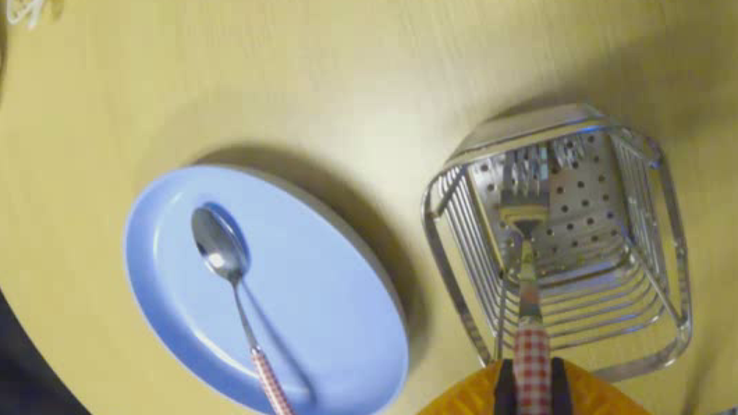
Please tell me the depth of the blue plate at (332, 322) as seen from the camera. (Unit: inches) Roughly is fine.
About 11in.
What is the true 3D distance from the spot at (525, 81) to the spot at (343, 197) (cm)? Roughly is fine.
Around 12cm, point to point.
